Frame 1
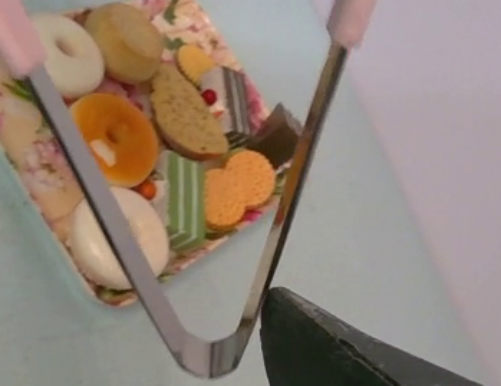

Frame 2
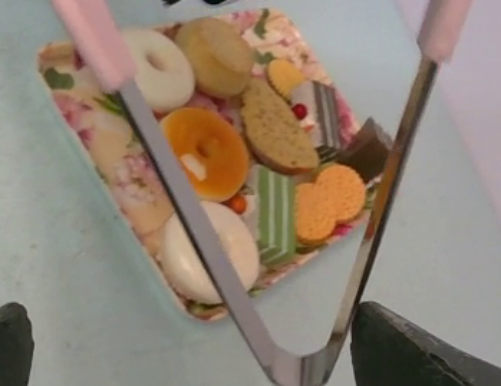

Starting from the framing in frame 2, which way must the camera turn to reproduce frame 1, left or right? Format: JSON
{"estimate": "right"}
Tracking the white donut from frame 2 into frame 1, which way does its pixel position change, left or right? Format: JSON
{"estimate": "left"}
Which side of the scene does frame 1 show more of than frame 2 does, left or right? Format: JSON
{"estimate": "right"}
